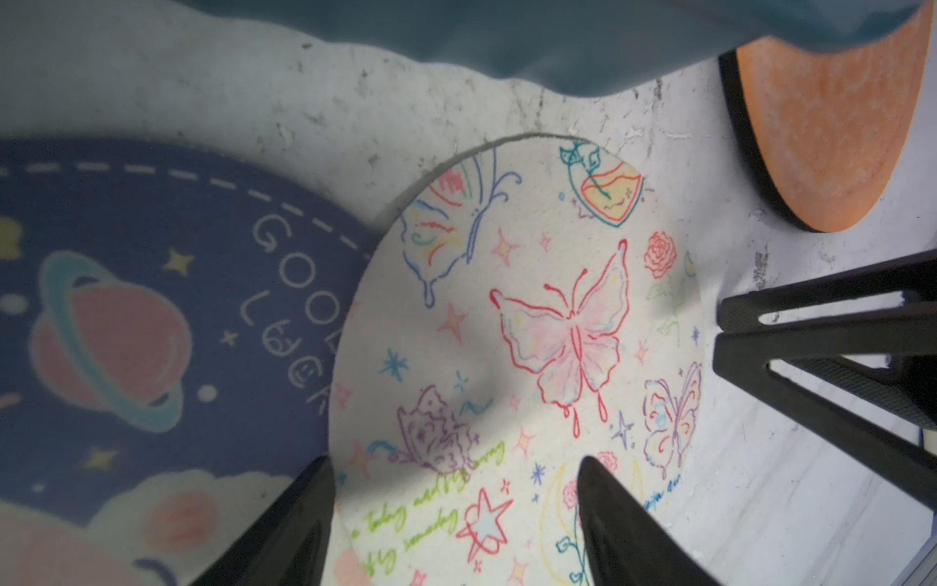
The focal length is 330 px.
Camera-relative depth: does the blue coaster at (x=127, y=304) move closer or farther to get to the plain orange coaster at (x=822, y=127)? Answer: Farther.
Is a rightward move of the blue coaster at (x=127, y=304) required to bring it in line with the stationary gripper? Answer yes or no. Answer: Yes.
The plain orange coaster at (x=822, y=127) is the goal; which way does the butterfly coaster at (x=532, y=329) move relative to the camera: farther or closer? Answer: Farther.
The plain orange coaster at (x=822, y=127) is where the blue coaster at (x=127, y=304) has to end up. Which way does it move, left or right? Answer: Right.
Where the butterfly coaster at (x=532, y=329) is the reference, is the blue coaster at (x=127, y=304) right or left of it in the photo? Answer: Left.
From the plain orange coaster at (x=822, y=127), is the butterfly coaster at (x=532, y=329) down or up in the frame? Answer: Down.
